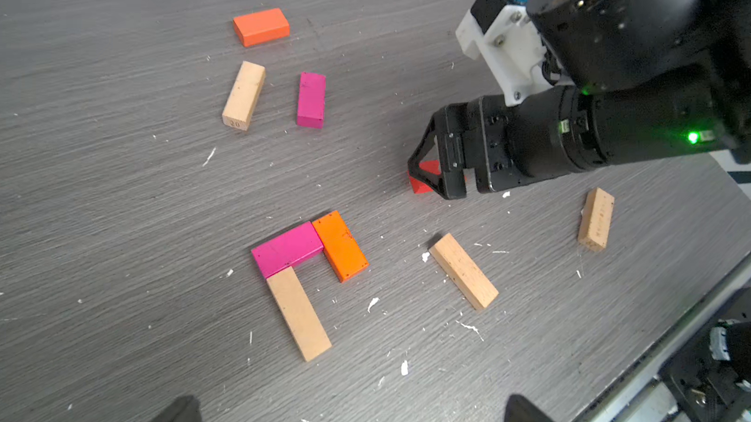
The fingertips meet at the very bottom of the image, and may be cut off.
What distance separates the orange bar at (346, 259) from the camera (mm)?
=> ~295 mm
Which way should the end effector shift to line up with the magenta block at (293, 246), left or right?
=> Left
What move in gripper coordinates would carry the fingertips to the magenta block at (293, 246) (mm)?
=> Left 46 mm, then down 48 mm, then forward 193 mm
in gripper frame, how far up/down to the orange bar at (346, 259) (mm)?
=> Down 62 mm
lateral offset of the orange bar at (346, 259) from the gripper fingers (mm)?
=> Right 3 mm
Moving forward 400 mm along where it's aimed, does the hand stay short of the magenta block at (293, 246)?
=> No
